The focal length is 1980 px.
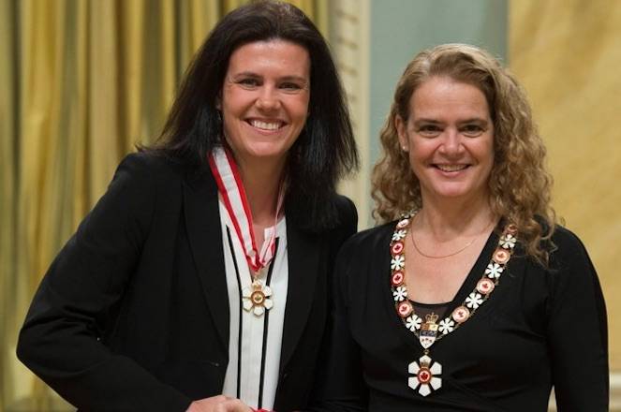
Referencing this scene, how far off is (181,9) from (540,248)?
2561 mm

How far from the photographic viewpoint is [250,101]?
4.36m

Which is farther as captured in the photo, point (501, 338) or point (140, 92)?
point (140, 92)

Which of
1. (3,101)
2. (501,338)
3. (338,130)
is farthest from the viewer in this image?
(3,101)

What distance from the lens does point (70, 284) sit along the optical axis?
410 cm

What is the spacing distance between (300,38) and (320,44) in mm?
93

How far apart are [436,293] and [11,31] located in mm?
2429

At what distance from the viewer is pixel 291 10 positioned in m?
4.50

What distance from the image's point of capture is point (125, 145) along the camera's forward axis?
6.31 m

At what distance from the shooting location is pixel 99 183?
6185 mm

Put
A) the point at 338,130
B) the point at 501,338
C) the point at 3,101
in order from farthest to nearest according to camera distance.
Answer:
the point at 3,101
the point at 338,130
the point at 501,338

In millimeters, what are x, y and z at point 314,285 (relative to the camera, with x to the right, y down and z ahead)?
(8, 179, 4500)

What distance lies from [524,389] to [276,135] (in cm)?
84

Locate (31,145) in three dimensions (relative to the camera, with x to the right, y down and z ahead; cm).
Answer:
(-86, -19, 609)

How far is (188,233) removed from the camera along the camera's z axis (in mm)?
4312

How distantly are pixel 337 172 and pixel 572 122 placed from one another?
6.13ft

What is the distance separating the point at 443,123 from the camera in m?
4.17

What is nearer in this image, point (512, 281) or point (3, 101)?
point (512, 281)

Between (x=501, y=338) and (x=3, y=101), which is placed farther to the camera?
(x=3, y=101)

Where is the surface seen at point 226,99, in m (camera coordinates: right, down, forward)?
(-0.19, -0.24, 4.44)

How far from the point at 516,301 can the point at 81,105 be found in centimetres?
251

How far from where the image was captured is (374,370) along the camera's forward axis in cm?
417

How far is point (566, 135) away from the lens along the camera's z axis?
6.46 metres
